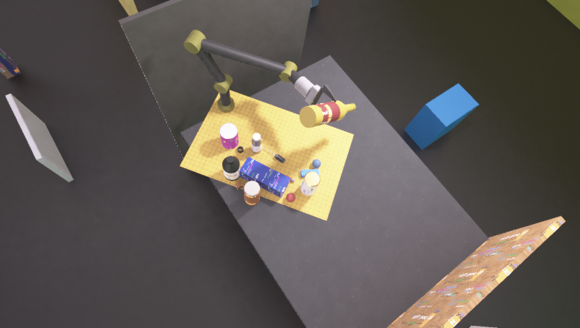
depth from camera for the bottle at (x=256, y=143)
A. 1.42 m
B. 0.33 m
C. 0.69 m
A. 1.42 m
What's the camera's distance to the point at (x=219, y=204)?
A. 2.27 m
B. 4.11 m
A. 2.27 m
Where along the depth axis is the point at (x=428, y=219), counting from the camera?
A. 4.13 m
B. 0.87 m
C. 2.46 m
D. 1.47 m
D. 1.47 m
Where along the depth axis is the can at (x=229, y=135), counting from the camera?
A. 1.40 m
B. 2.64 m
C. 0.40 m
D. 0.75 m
A. 1.40 m
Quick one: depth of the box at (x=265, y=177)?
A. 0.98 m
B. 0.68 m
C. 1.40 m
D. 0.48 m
C. 1.40 m
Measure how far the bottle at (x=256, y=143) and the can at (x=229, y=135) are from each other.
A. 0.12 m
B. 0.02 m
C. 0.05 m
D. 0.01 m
A. 0.12 m
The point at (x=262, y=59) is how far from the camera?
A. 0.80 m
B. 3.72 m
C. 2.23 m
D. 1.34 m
D. 1.34 m
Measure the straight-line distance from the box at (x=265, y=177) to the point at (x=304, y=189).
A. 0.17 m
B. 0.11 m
A. 0.17 m
